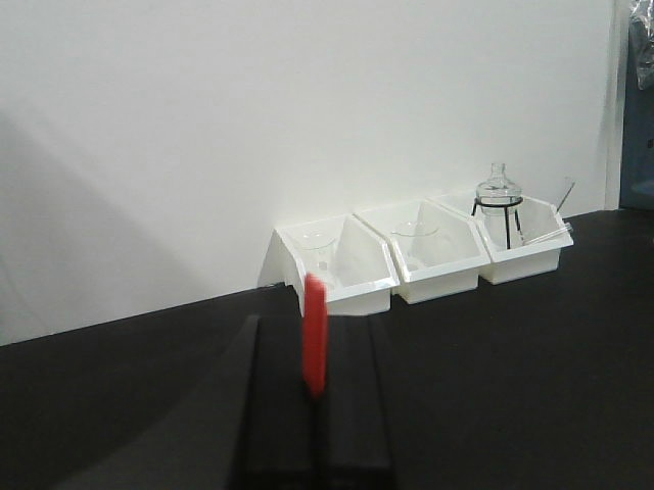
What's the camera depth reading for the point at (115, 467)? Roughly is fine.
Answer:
7 cm
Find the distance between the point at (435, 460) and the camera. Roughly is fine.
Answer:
7 cm
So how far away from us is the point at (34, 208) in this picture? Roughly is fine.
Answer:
83 cm
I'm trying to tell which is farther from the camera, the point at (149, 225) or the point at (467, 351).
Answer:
the point at (149, 225)
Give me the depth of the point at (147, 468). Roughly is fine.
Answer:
7 cm
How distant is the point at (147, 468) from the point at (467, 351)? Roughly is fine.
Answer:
68 cm
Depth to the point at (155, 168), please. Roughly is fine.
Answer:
87 cm
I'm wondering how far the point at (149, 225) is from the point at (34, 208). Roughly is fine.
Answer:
18 cm
